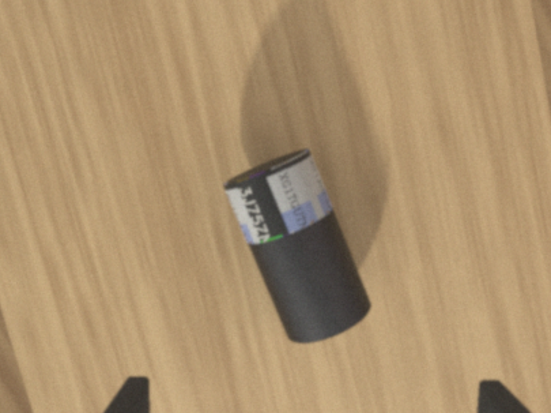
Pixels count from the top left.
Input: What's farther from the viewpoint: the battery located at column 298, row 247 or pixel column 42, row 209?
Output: Pixel column 42, row 209.
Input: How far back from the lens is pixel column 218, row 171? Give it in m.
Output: Approximately 0.219 metres.
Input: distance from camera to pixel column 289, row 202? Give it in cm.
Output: Approximately 18.7 centimetres.
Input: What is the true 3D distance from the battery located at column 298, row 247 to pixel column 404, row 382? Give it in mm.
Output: Approximately 84 millimetres.
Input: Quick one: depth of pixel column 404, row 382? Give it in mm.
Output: Approximately 233 millimetres.
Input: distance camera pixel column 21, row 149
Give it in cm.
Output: Approximately 21.8 centimetres.
